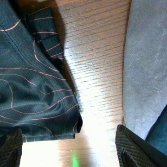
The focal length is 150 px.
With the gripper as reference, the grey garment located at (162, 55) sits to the right.
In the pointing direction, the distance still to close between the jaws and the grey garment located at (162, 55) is 6cm.
